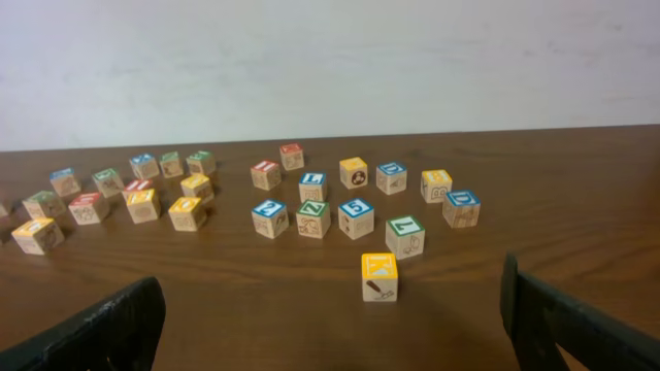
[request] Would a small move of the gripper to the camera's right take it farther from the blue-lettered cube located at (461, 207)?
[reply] no
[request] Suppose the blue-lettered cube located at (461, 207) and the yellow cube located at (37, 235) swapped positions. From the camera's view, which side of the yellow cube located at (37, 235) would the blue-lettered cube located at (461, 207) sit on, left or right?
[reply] left
